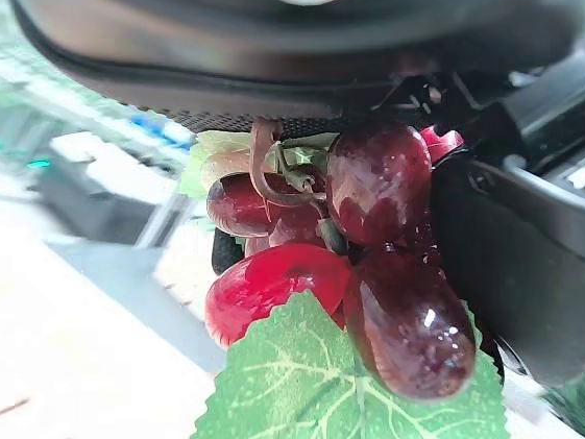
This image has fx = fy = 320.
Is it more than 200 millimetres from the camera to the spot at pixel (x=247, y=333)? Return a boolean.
False
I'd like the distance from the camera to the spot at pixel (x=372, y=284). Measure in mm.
Its depth is about 69 millimetres.
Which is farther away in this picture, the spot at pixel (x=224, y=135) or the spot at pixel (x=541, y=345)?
The spot at pixel (x=224, y=135) is more distant.
